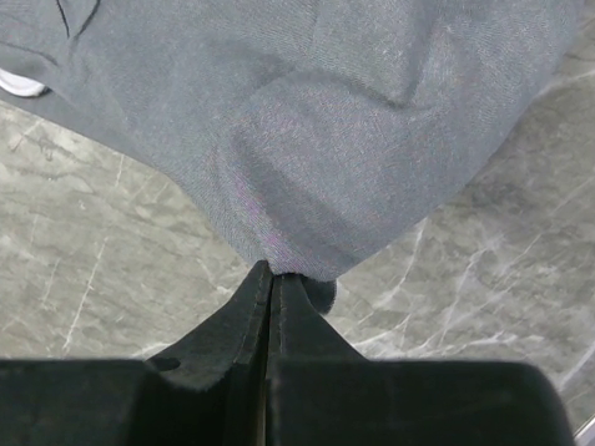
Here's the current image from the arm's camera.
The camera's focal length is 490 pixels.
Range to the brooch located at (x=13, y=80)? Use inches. 10.0 inches
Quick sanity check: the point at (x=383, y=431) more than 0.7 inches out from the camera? Yep
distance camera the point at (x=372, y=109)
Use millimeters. 189 millimeters
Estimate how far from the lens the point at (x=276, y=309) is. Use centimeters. 10.4 centimeters
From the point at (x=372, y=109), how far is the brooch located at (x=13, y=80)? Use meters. 0.192 meters
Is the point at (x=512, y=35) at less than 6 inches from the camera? Nope
